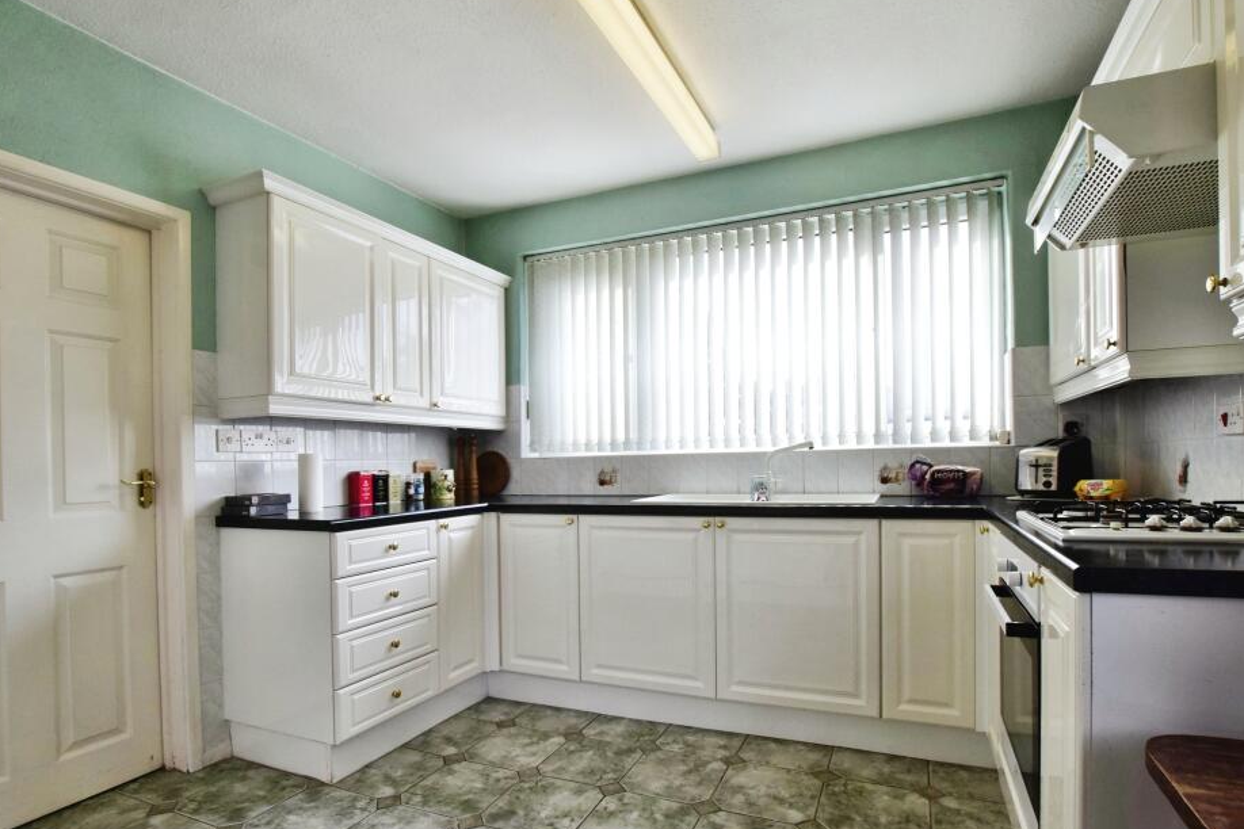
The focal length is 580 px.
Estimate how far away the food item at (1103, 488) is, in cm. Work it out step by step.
Edges: (1074, 489), (1127, 489)
Physical size ≈ 18.7 cm
Apparent size = 1127 - 1074 = 53 px
Depth = focal length · physical size / apparent size = 580 · 18.7 / 53 = 204.6 cm
